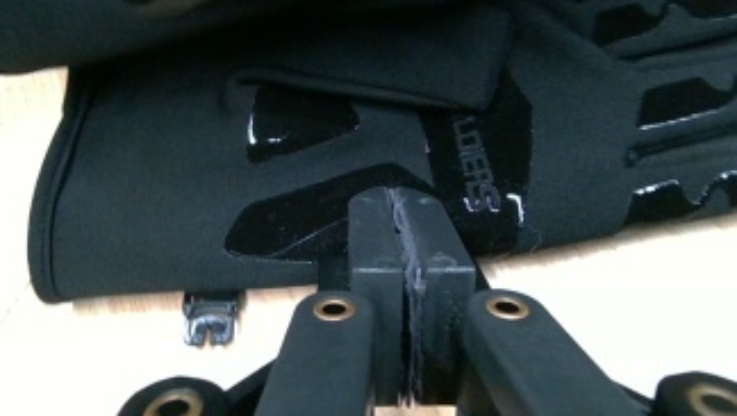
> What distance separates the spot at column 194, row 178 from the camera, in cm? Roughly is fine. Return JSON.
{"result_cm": 11}
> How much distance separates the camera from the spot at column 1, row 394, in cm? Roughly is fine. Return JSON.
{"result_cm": 12}
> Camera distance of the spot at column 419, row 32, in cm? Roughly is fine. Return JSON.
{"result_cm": 13}
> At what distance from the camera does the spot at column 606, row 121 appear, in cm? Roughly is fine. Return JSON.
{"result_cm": 11}
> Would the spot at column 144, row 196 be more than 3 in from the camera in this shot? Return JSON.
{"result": true}
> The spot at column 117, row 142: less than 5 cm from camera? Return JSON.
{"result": false}
